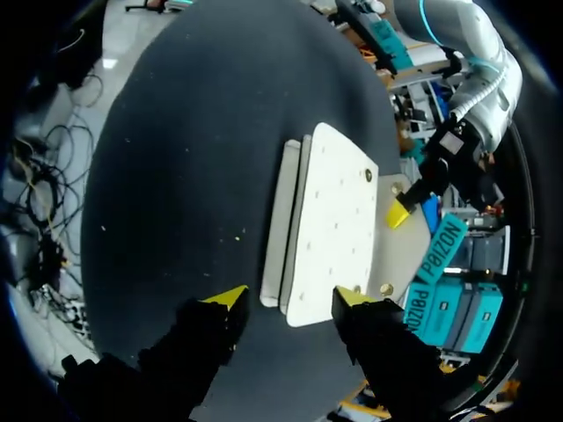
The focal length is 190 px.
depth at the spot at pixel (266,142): 18.9 cm.
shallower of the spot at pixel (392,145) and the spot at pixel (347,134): The spot at pixel (347,134).
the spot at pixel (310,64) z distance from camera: 23.9 cm.
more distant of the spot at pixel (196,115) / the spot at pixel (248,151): The spot at pixel (248,151).
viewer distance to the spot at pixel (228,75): 15.0 cm.
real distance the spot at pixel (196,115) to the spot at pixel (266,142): 8.1 cm.
